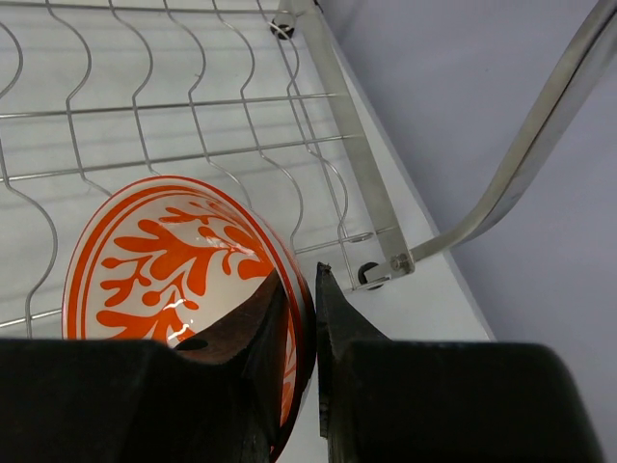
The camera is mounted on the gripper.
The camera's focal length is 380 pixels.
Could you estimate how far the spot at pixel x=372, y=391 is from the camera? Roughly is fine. 3 cm
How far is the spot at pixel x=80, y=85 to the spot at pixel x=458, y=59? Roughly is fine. 32 cm
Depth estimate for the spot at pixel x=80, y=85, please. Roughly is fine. 30 cm
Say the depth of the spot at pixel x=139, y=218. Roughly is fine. 16 cm
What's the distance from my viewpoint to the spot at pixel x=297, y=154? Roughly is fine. 34 cm
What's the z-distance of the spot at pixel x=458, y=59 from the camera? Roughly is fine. 33 cm
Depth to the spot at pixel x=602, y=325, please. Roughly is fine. 30 cm
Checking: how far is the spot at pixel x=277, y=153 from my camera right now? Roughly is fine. 34 cm
